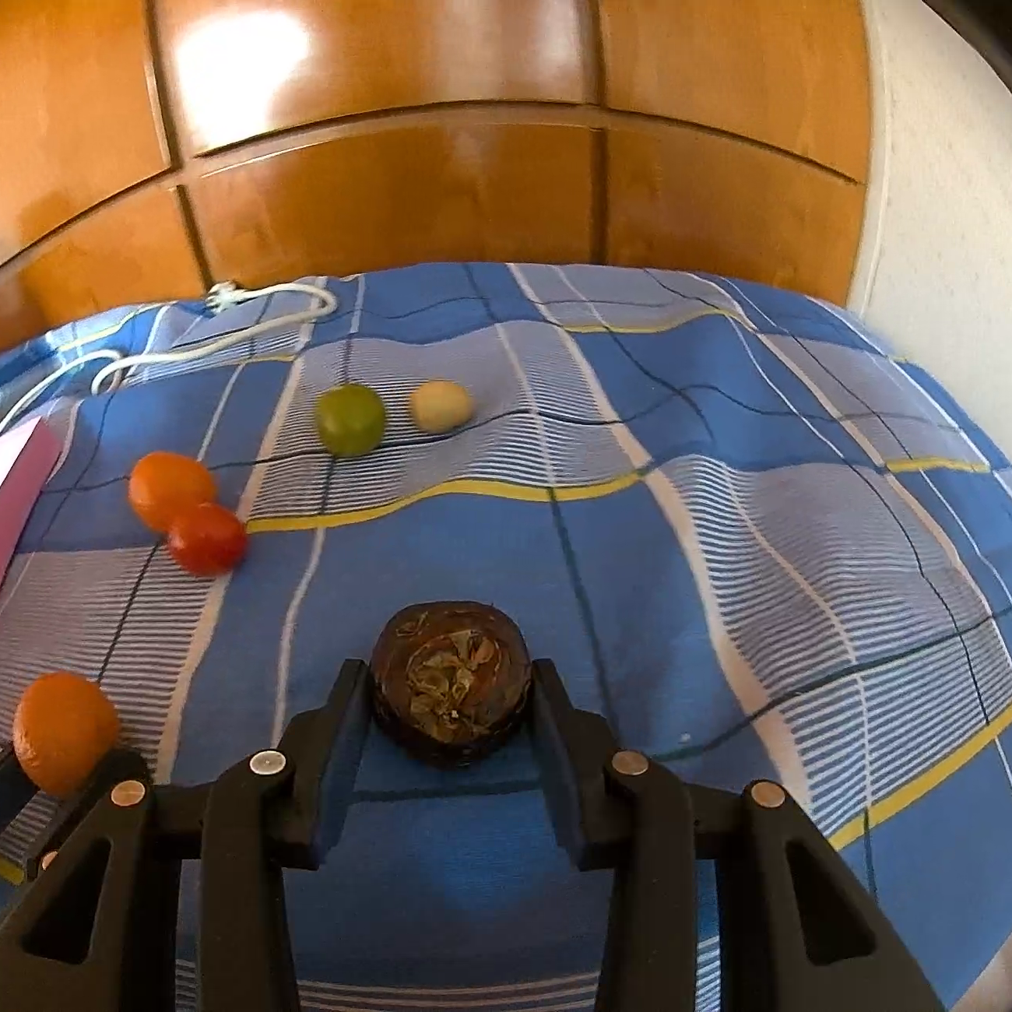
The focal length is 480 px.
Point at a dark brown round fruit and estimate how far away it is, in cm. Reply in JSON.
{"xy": [450, 693], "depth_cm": 10.4}
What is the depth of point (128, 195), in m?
0.296
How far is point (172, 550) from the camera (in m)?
0.158
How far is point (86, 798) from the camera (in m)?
0.086
